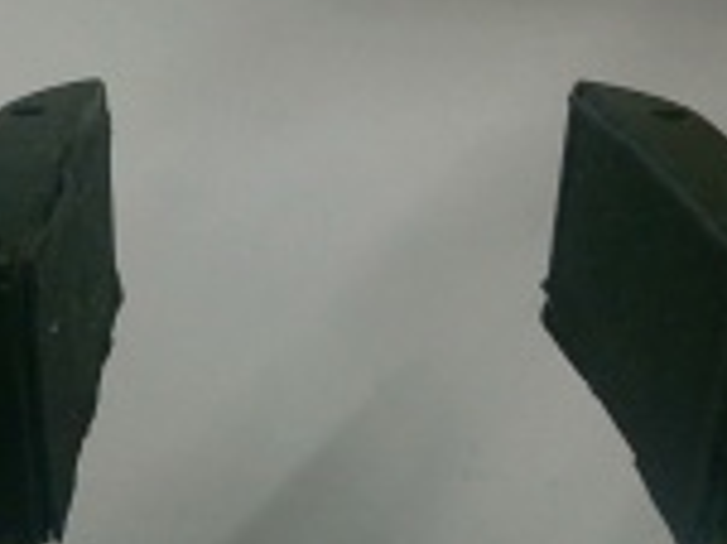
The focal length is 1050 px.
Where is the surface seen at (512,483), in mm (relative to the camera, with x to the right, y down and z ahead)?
(19, 28, 142)

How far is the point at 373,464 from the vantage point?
0.141 metres

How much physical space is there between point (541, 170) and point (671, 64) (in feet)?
0.132

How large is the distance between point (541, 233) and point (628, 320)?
0.245 feet

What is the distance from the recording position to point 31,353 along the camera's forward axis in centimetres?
7.7

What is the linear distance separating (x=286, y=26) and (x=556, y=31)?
51 millimetres

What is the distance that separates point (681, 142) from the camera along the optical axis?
94mm

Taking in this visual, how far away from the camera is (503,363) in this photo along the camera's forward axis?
15.3 cm

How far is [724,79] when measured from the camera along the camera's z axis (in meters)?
0.196

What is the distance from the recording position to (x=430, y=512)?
138mm

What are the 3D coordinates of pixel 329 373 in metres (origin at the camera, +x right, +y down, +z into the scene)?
(-0.005, 0.014, 0.148)

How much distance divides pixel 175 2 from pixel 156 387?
0.081m

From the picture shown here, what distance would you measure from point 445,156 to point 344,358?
0.044 m

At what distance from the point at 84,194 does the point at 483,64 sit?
0.361 ft

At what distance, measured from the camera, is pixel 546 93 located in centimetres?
18.7

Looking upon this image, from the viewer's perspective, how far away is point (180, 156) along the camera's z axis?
167mm

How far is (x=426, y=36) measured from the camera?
0.192m

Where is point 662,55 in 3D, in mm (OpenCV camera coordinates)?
(55, -41, 198)
